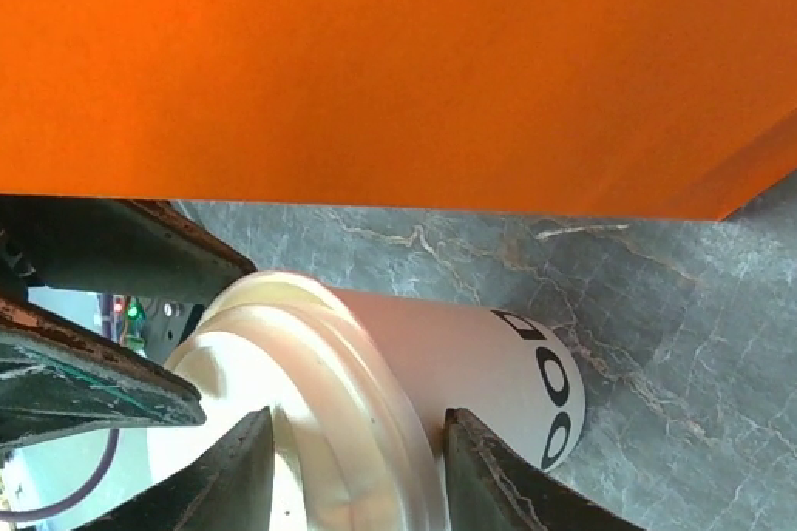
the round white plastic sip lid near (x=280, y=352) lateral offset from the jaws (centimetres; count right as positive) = -1.7
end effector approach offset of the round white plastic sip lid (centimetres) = 1.0
